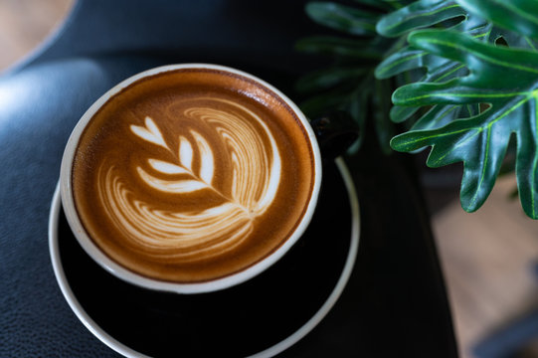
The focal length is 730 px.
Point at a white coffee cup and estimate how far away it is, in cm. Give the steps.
Location: (171, 284)
Edge pixels: (62, 193), (316, 197)
Apparent span = sqrt((316 - 62)**2 + (197 - 193)**2) = 254 px
Real span ~ 10.3 cm
Distance from the camera = focal length * real span / apparent span = 730 * 10.3 / 254 = 29.6 cm
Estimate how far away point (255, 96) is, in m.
0.336
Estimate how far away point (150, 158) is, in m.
0.319
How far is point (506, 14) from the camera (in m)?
0.265
